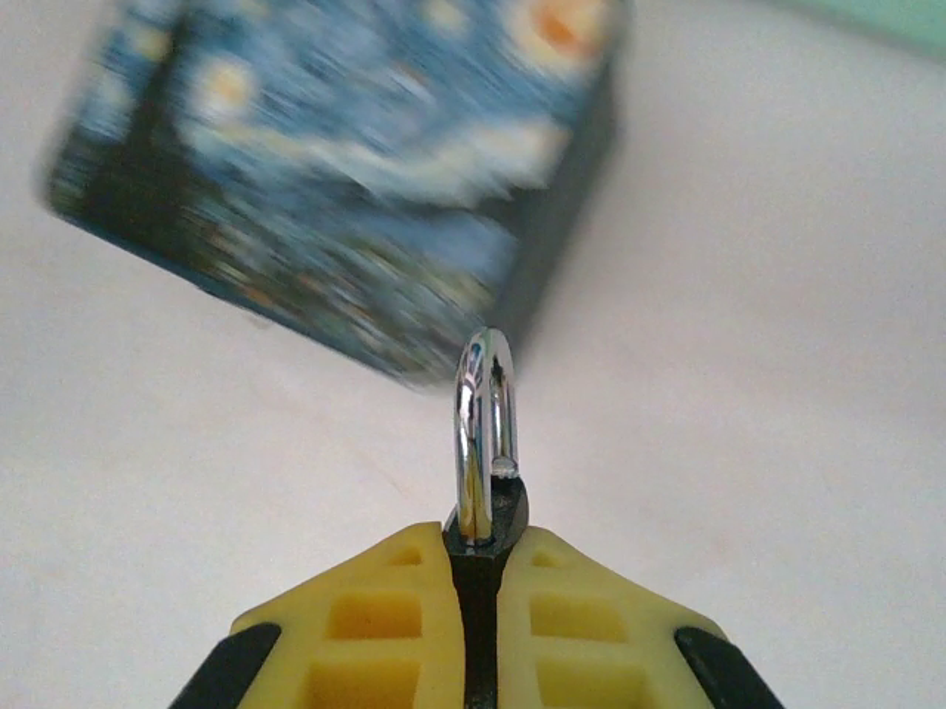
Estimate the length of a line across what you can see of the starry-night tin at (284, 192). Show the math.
True size ≈ 19.8 cm
Endpoints: (46, 192), (589, 192)
Apparent size = 589 - 46 = 543 px
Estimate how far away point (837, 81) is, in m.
0.21
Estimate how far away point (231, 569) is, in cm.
24.8
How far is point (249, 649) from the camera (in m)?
0.06
